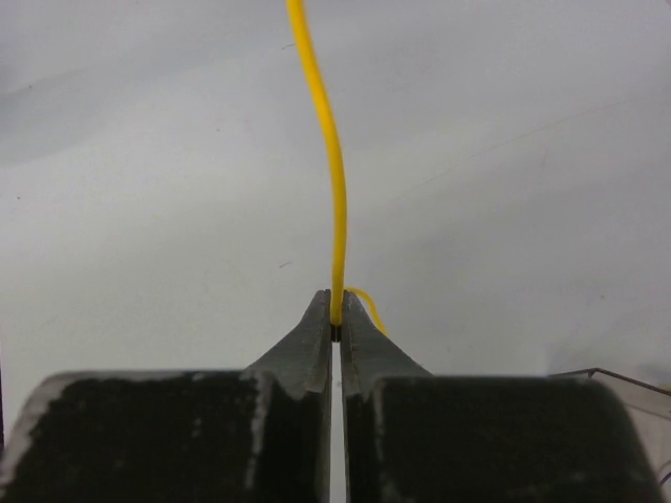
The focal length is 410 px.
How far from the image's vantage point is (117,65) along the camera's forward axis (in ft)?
1.379

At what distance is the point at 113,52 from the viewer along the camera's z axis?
0.427 meters

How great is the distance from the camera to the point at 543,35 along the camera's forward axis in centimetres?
41.8

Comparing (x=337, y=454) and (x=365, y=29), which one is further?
(x=365, y=29)

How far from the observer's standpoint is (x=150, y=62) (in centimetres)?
42.1

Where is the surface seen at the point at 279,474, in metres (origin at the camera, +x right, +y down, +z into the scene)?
(-0.006, 0.023, 0.043)

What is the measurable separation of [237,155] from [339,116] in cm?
10.2

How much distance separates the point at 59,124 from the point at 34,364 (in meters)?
0.231

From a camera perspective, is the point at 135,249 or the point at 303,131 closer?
the point at 135,249

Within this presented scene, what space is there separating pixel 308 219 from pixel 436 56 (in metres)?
0.219

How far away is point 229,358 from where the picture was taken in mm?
314

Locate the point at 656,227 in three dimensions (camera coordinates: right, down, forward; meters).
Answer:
(0.267, -0.022, 0.341)

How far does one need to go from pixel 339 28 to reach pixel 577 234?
310 mm

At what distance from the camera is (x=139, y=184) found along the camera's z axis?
0.370 meters

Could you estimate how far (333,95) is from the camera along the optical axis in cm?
39.8

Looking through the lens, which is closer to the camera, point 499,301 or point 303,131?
point 499,301

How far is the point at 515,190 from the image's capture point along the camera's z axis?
14.06 inches

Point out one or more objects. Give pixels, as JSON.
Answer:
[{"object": "yellow cable", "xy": [332, 157]}]
